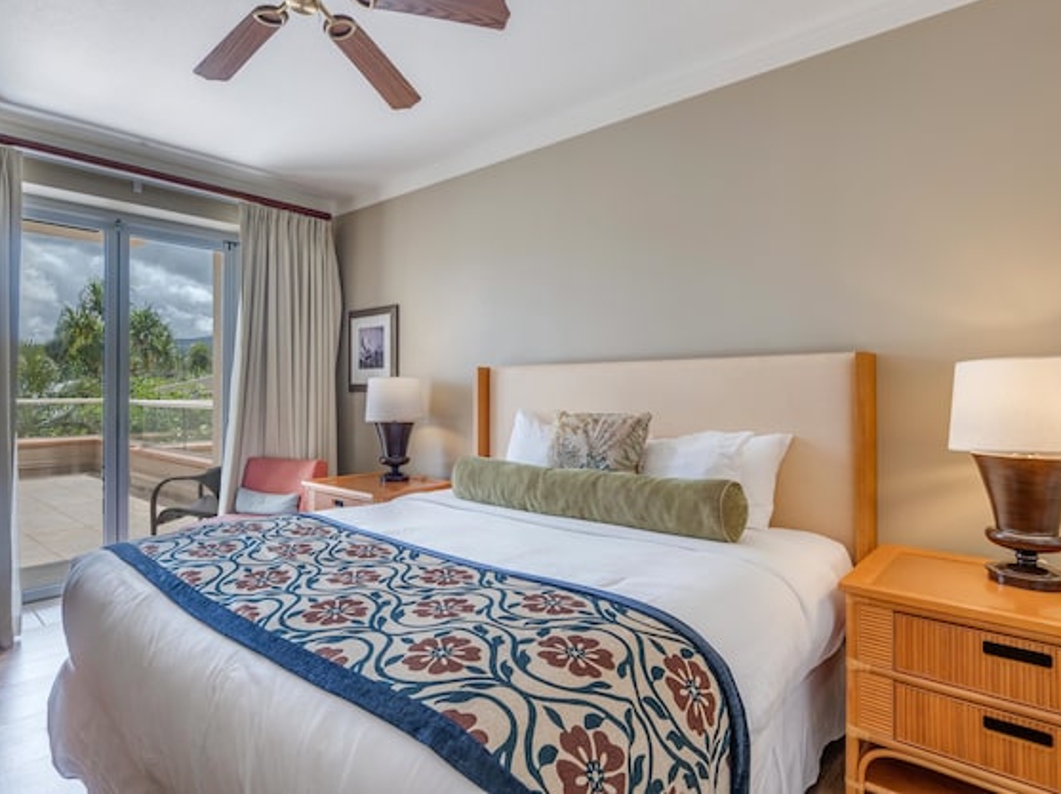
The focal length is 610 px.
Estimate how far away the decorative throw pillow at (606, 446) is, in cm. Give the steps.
Endpoints: (552, 439), (646, 444)
Actual span ~ 37.4 cm
Span in the image = sqrt((646 - 552)**2 + (444 - 439)**2) = 94 px
Depth = focal length * actual span / span in the image = 610 * 37.4 / 94 = 242.7 cm
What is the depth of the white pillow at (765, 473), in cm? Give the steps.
Endpoints: (773, 433), (748, 528)
Actual span ~ 35.2 cm
Span in the image = sqrt((773 - 748)**2 + (528 - 433)**2) = 98 px
Depth = focal length * actual span / span in the image = 610 * 35.2 / 98 = 219.1 cm
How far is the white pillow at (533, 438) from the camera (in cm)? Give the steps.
Endpoints: (536, 412), (525, 464)
Actual span ~ 23.9 cm
Span in the image = sqrt((536 - 525)**2 + (464 - 412)**2) = 53 px
Depth = focal length * actual span / span in the image = 610 * 23.9 / 53 = 275.1 cm
